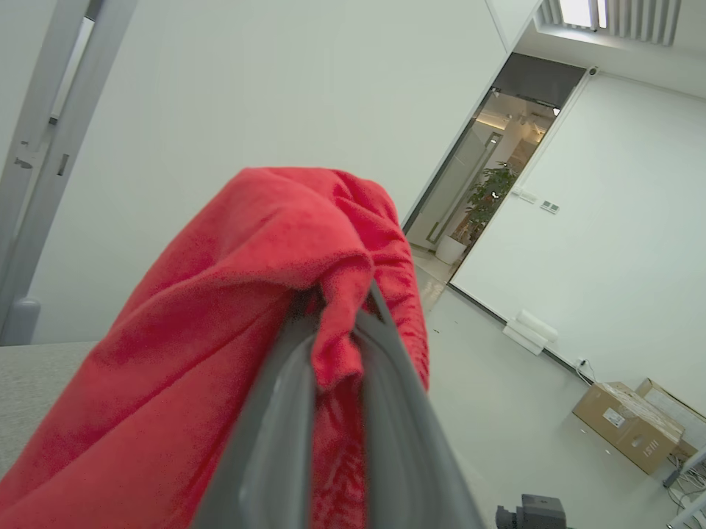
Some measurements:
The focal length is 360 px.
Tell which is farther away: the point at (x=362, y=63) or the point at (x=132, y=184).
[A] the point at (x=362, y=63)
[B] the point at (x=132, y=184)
A
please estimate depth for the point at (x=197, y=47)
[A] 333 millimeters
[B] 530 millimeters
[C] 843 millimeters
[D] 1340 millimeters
B
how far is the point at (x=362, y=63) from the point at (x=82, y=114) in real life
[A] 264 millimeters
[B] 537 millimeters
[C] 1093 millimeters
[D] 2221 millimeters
B
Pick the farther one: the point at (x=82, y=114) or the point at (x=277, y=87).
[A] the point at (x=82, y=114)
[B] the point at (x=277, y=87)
B
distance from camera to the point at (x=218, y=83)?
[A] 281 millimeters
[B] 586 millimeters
B
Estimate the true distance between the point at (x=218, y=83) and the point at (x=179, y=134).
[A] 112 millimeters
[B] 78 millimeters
A
